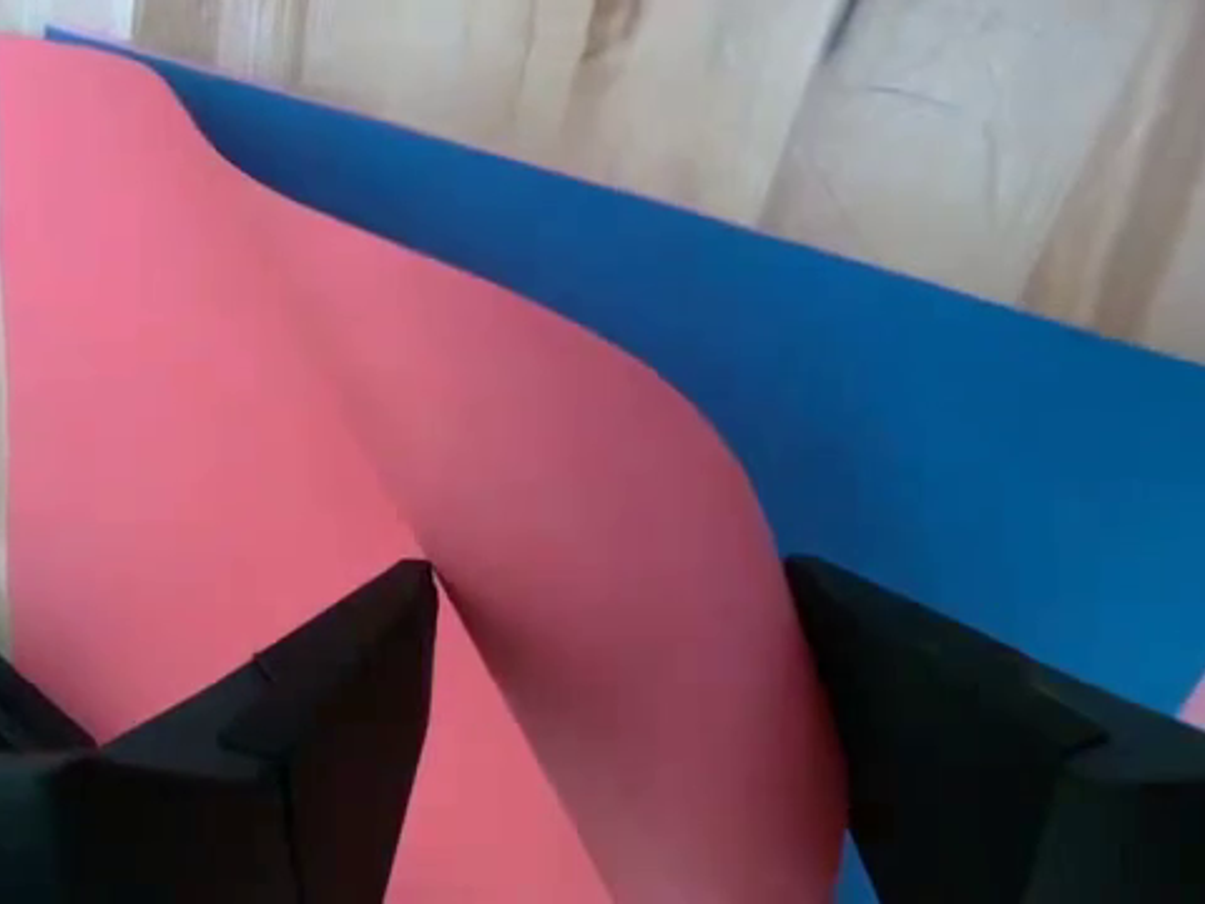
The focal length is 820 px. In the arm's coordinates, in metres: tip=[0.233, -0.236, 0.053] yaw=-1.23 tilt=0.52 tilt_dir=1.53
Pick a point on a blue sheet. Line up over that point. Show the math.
Blue sheet: pixel (990, 428)
Spot straight below the gripper: (617, 600)
Gap right in the image ≈ 0.043 m
Gap up in the image ≈ 0.021 m
Image right, in the arm's axes = (cos(yaw), sin(yaw)) = (cos(-1.23), sin(-1.23)) = (0.334, -0.942)
Image up, in the arm's axes = (-sin(yaw), cos(yaw)) = (0.942, 0.334)
Move = gap right × image right + gap up × image up = 0.043 × (0.334, -0.942) + 0.021 × (0.942, 0.334) = (0.034, -0.033) m
Target = tip + move = (0.233, -0.236) + (0.034, -0.033) = (0.267, -0.269) m
Distance to move = √(0.034² + (-0.033)²) = 0.047 m
Already lined up (within 0.02 m)? 0.047 ≥ 0.02, so no
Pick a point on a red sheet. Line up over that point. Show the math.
Red sheet: pixel (613, 578)
Spot straight below the gripper: (617, 600)
Gap right in the image ≈ 0.001 m
Gap up in the image ≈ 0.004 m
Image right, in the arm's axes = (cos(yaw), sin(yaw)) = (cos(-1.23), sin(-1.23)) = (0.334, -0.942)
Image up, in the arm's axes = (-sin(yaw), cos(yaw)) = (0.942, 0.334)
Move = gap right × image right + gap up × image up = 0.001 × (0.334, -0.942) + 0.004 × (0.942, 0.334) = (0.004, 0.000) m
Target = tip + move = (0.233, -0.236) + (0.004, 0.000) = (0.237, -0.236) m
Distance to move = √(0.004² + 0.000²) = 0.004 m
Already lined up (within 0.02 m)? 0.004 < 0.02, so yes
